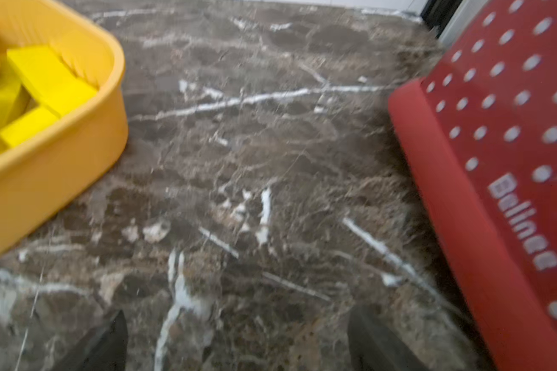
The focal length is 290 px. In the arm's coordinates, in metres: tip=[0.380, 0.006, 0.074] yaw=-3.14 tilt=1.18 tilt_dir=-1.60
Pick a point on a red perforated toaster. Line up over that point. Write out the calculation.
Red perforated toaster: pixel (536, 127)
Going straight down, the gripper lands at: (228, 355)
Gap right in the picture ≈ 0.140 m
Gap up in the picture ≈ 0.076 m
Picture right, in the arm's axes = (cos(yaw), sin(yaw)) = (cos(-3.14), sin(-3.14)) = (-1.000, -0.002)
Picture up, in the arm's axes = (-sin(yaw), cos(yaw)) = (0.002, -1.000)
Move = gap right · picture right + gap up · picture up = 0.140 · (-1.000, -0.002) + 0.076 · (0.002, -1.000) = (-0.140, -0.076) m
Target = tip + move = (0.380, 0.006) + (-0.140, -0.076) = (0.240, -0.070) m
Distance to move = √((-0.140)² + (-0.076)²) = 0.159 m
Lined up before the move (within 0.02 m)? 0.159 ≥ 0.02, so no
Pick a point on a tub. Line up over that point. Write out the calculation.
Tub: pixel (7, 206)
Going straight down, the gripper lands at: (228, 355)
Gap right in the picture ≈ -0.111 m
Gap up in the picture ≈ 0.049 m
Picture right, in the arm's axes = (cos(yaw), sin(yaw)) = (cos(-3.14), sin(-3.14)) = (-1.000, -0.002)
Picture up, in the arm's axes = (-sin(yaw), cos(yaw)) = (0.002, -1.000)
Move = gap right · picture right + gap up · picture up = -0.111 · (-1.000, -0.002) + 0.049 · (0.002, -1.000) = (0.111, -0.049) m
Target = tip + move = (0.380, 0.006) + (0.111, -0.049) = (0.491, -0.043) m
Distance to move = √(0.111² + (-0.049)²) = 0.121 m
Lined up before the move (within 0.02 m)? 0.121 ≥ 0.02, so no
